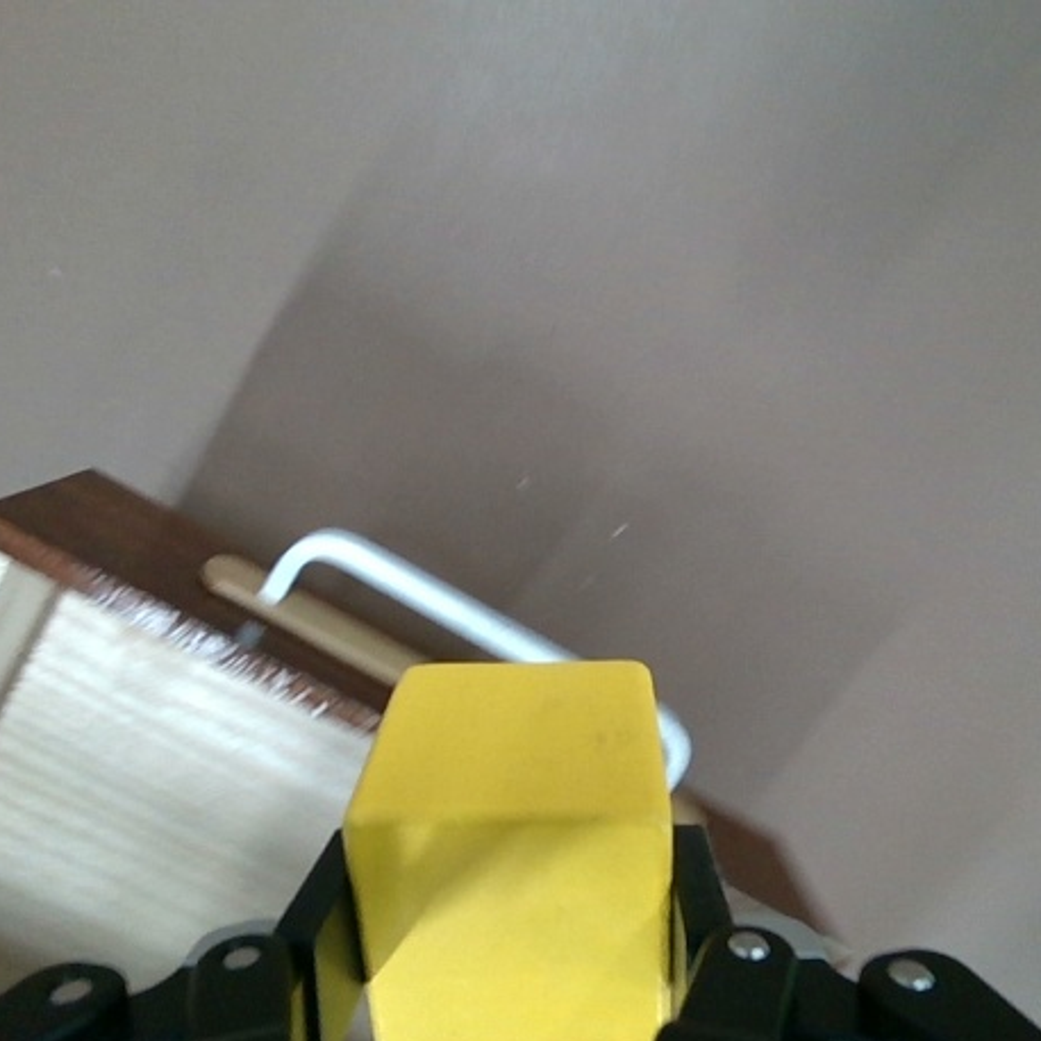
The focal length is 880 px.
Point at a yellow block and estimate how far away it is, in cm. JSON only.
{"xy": [514, 796], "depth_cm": 13.2}
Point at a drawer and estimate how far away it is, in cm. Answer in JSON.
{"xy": [94, 730], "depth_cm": 33.2}
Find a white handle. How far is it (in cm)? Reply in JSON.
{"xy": [412, 589], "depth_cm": 30.6}
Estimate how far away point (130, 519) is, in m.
0.297
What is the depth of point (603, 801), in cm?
13.0
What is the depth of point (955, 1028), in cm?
9.6
